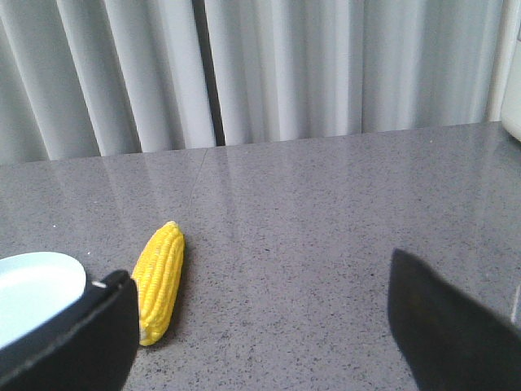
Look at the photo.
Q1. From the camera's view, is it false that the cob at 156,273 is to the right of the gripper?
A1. Yes

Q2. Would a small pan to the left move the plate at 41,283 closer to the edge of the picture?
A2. No

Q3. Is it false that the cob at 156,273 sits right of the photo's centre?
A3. Yes

